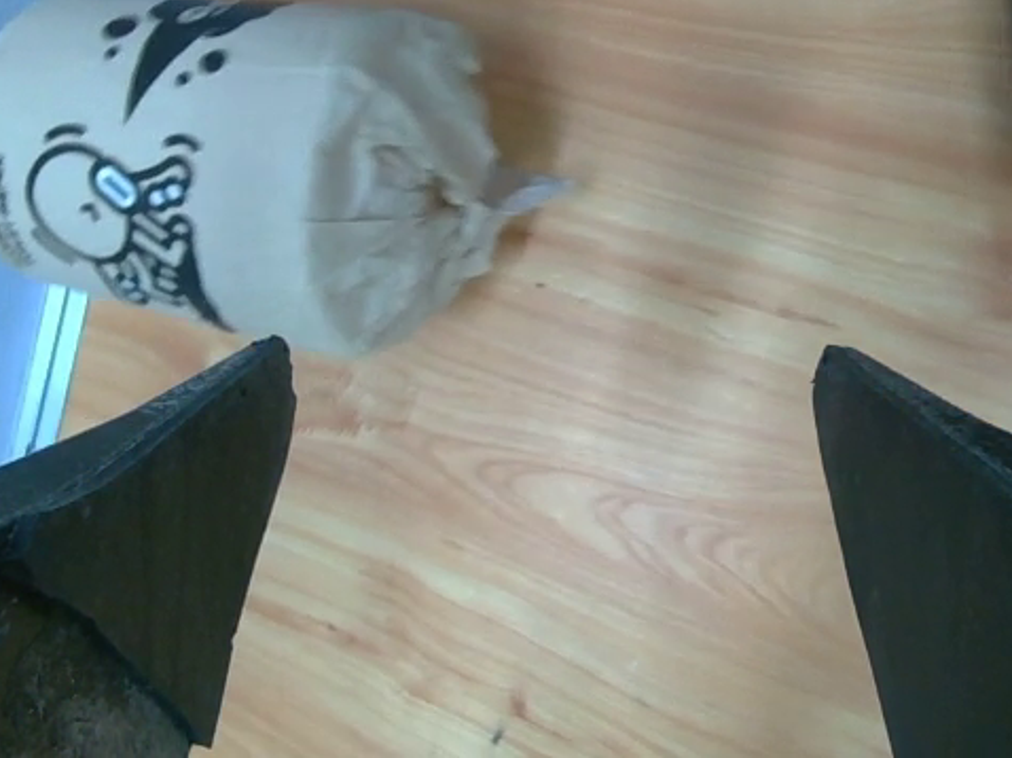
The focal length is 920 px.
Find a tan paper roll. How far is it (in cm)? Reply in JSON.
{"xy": [229, 166], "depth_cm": 23.3}
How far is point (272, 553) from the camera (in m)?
0.35
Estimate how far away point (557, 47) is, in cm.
31.4
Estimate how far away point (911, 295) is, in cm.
28.4
